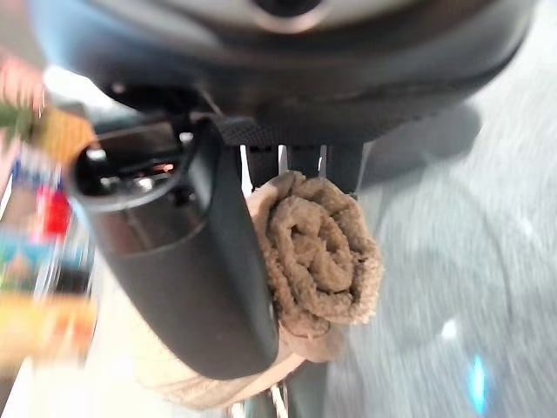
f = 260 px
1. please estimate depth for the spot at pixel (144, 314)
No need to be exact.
about 3 inches
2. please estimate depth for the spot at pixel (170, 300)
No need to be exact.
about 3 inches
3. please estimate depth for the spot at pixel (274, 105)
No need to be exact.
about 2 inches
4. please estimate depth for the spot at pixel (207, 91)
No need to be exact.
about 2 inches
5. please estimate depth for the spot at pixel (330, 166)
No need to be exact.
about 4 inches
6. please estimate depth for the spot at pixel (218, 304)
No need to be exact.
about 3 inches
